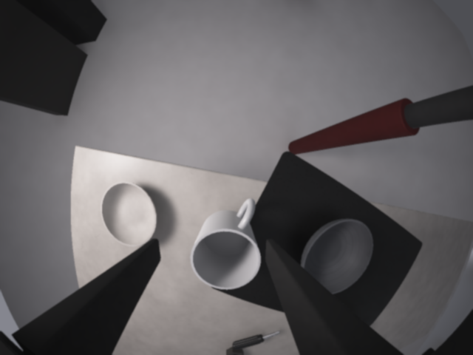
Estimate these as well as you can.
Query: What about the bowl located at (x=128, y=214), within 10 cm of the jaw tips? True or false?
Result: false
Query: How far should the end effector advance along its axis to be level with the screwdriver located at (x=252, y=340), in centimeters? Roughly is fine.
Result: Around 17 cm forward.
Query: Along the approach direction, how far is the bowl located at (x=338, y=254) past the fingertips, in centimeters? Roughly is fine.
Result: The bowl located at (x=338, y=254): 18 cm.
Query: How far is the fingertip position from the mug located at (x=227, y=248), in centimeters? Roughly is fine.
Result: 21 cm, roughly.
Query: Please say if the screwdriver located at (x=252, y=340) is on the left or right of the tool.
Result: It's right for the screwdriver located at (x=252, y=340).
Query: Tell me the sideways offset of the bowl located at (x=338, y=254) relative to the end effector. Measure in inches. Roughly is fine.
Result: Looks like 9 in to the right.
